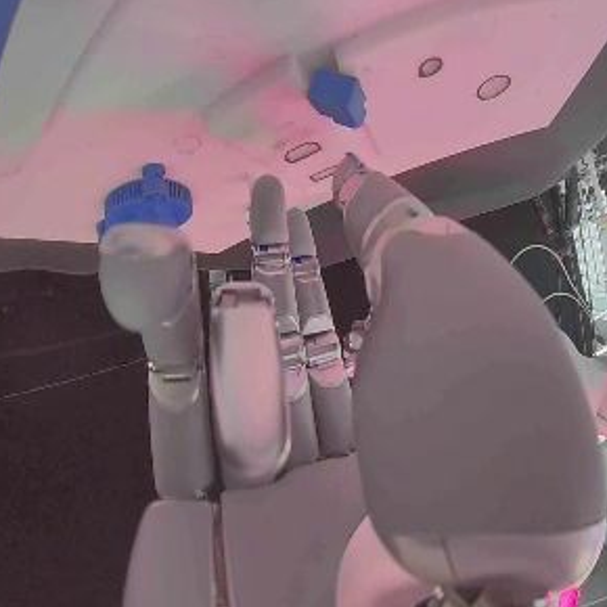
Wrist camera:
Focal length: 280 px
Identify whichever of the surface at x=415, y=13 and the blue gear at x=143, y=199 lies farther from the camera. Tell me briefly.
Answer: the blue gear at x=143, y=199
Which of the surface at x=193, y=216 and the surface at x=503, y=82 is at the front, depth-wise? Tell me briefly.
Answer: That would be the surface at x=503, y=82.
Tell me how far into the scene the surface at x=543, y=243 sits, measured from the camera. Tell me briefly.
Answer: Somewhere near 0.485 m.
